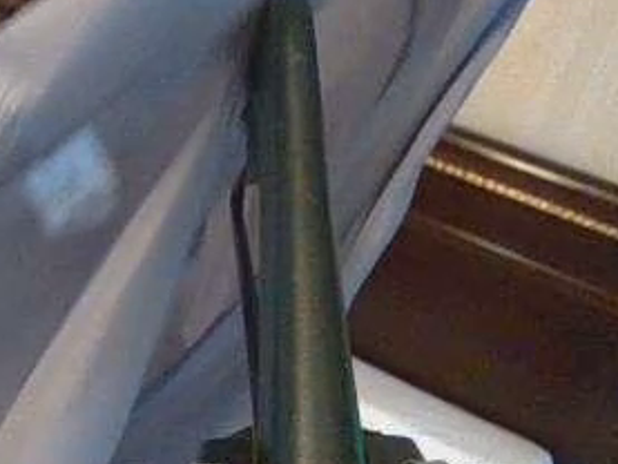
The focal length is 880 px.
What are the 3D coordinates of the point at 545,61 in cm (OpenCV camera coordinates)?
(48.3, -35.0, 184.8)

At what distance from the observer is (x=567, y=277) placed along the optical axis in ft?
5.740

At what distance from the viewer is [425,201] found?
1.857 metres

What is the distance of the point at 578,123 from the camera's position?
71.39 inches

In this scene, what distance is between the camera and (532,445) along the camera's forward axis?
64.31 inches

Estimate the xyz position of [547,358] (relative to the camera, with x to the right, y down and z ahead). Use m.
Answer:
(0.466, 0.248, 1.751)

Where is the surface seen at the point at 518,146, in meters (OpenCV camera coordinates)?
(0.430, -0.176, 1.849)

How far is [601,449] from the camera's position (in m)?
1.709

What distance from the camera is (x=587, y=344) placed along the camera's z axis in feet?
5.674

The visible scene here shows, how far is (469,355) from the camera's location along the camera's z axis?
1.796 metres

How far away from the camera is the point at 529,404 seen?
1757mm

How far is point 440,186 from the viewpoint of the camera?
6.039 feet
